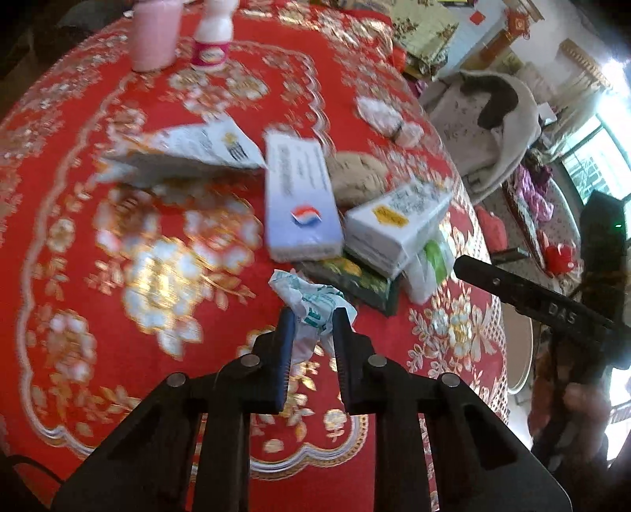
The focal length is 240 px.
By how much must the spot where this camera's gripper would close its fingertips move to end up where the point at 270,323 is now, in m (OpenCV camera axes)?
(-0.026, 0.008, 0.022)

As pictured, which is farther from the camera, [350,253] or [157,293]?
[350,253]

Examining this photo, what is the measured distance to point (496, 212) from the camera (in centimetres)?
191.6

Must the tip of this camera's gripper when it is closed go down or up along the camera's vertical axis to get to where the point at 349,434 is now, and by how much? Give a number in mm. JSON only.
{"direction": "down", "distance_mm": 93}

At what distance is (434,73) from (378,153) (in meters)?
3.025

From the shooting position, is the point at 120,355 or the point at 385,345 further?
the point at 385,345

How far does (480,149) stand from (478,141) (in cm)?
3.4

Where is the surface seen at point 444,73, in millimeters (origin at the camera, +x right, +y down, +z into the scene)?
(1607, -2239, 1970)

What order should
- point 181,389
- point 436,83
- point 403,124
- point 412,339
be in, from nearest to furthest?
point 181,389, point 412,339, point 403,124, point 436,83

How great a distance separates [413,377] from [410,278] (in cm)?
13.1

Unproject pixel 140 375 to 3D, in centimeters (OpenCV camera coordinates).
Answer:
(-10.4, 7.2, 10.8)

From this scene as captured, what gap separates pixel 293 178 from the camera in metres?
0.167

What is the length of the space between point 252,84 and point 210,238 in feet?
0.716

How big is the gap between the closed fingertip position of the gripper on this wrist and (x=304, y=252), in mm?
41

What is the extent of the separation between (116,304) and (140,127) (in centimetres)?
16.6

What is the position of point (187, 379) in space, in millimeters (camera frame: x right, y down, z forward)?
(-42, 41, 67)

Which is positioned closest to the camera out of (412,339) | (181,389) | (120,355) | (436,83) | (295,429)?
(181,389)

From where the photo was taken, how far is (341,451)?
0.436 feet

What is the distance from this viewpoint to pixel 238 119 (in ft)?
0.680

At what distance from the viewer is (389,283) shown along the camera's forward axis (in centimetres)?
17.0

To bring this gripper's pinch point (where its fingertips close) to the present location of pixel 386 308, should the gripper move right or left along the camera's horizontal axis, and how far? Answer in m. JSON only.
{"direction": "right", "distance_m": 0.053}

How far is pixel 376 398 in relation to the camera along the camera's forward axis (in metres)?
0.065

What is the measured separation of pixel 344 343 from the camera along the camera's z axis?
0.091 m

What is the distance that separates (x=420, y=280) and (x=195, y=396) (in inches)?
7.19

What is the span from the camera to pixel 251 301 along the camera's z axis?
0.153 metres

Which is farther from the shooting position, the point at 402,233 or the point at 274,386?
the point at 402,233

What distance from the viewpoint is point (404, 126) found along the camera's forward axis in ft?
0.892
